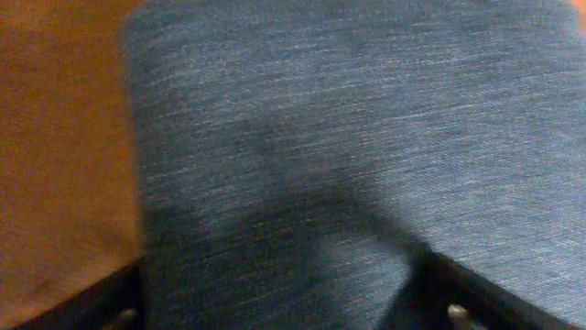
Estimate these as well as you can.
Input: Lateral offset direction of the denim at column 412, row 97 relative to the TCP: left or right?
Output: right
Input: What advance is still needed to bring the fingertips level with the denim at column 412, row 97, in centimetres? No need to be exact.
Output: 3
